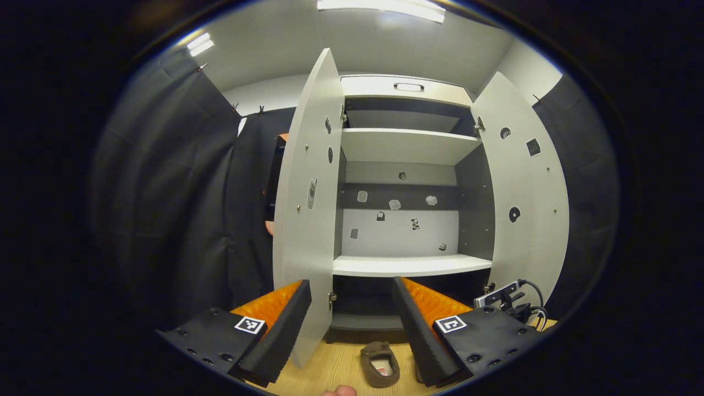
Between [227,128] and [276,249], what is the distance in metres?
1.232

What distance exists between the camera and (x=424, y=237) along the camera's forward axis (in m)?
0.698

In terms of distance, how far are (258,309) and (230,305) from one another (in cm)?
118.0

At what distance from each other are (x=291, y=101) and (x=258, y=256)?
5.109ft

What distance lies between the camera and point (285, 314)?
8.8 cm

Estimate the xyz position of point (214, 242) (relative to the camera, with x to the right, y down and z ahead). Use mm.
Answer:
(-799, 280, 778)

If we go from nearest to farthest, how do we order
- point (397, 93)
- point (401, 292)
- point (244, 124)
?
1. point (401, 292)
2. point (397, 93)
3. point (244, 124)

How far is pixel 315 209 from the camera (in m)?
0.319

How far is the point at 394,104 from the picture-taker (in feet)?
1.945

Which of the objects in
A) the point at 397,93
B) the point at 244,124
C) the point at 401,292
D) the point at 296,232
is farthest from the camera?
the point at 244,124

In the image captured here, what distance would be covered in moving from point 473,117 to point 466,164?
230 mm

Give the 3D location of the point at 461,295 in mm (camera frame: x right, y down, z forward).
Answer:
(425, 415, 485)

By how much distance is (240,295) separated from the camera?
819 mm

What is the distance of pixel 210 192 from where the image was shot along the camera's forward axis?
2.590 ft

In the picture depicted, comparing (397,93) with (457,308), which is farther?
(397,93)

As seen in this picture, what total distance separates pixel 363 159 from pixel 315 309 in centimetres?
71.0

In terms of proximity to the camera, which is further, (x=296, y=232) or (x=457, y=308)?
(x=296, y=232)

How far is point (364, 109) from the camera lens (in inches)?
25.38

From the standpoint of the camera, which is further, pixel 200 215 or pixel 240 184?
pixel 240 184

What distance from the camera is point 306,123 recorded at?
9.93 inches

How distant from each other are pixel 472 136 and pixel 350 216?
63.6cm

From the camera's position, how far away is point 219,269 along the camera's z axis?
750mm

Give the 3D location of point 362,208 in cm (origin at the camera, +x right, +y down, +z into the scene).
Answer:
(5.0, 4.0, 76.2)
